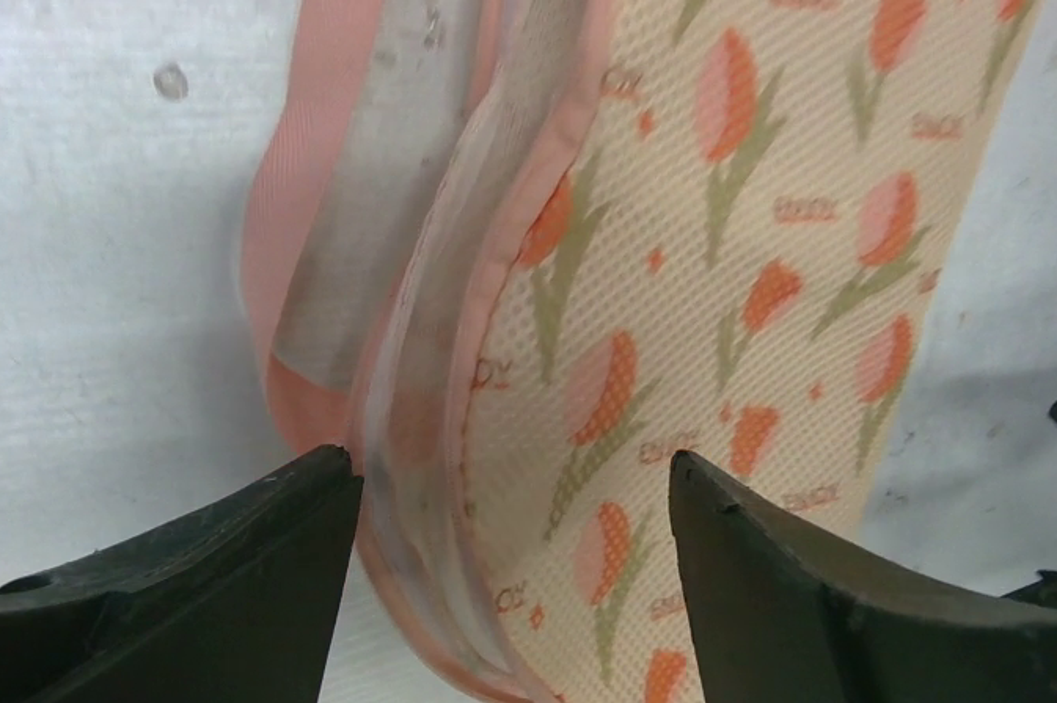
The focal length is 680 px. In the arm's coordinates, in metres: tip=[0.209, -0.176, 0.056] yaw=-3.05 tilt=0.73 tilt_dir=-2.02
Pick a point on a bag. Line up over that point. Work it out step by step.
Bag: at (661, 291)
Spot straight below the gripper: (497, 451)
Gap right in the picture ~ 0.046 m
Gap up in the picture ~ 0.034 m
Picture right, in the arm's axes = (cos(yaw), sin(yaw)) = (cos(-3.05), sin(-3.05)) = (-0.996, -0.091)
Picture up, in the arm's axes = (-sin(yaw), cos(yaw)) = (0.091, -0.996)
Move = gap right * picture right + gap up * picture up = 0.046 * (-0.996, -0.091) + 0.034 * (0.091, -0.996) = (-0.043, -0.038) m
New position = tip + move = (0.209, -0.176) + (-0.043, -0.038) = (0.166, -0.214) m
Length of the move = sqrt((-0.043)**2 + (-0.038)**2) = 0.057 m
Lined up before moving (within 0.02 m)? 0.057 >= 0.02, so no
